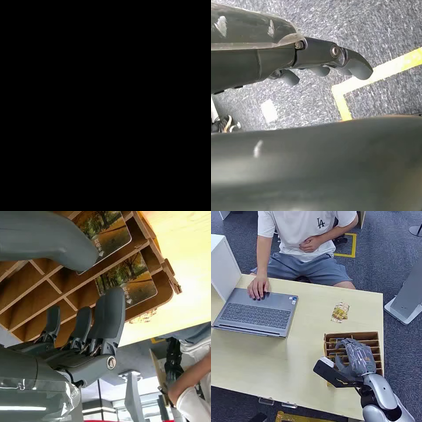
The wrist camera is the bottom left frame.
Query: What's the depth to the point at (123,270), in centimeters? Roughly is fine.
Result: Around 16 cm
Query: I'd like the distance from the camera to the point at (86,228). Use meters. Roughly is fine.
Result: Around 0.15 m
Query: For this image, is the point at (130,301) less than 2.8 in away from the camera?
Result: No
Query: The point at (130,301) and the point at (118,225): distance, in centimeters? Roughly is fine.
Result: Around 6 cm
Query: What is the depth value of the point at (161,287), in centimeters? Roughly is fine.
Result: Around 17 cm
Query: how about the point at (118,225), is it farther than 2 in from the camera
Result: Yes
